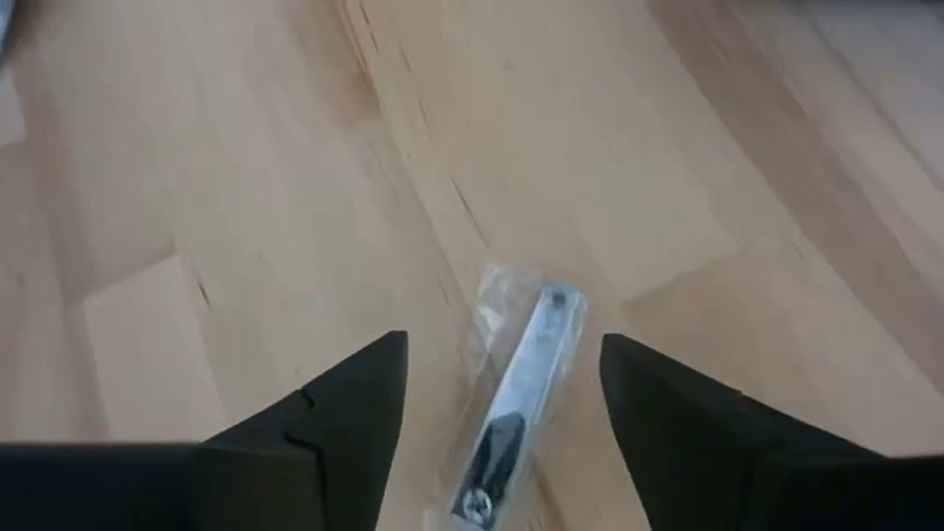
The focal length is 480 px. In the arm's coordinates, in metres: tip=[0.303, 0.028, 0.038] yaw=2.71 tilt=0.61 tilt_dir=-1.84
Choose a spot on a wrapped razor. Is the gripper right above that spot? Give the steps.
Wrapped razor: pixel (519, 387)
Spot straight below the gripper: (516, 358)
Offset right in the image ≈ 0.001 m
Offset up in the image ≈ -0.009 m
Image right, in the arm's axes = (cos(yaw), sin(yaw)) = (cos(2.71), sin(2.71)) = (-0.908, 0.418)
Image up, in the arm's axes = (-sin(yaw), cos(yaw)) = (-0.418, -0.908)
Move = offset right × image right + offset up × image up = 0.001 × (-0.908, 0.418) + (-0.009) × (-0.418, -0.908) = (0.003, 0.009) m
Goal = tip + move = (0.303, 0.028) + (0.003, 0.009) = (0.306, 0.037) m
Distance to move = √(0.003² + 0.009²) = 0.009 m
Lined up (within 0.02 m)? 0.009 < 0.02, so yes
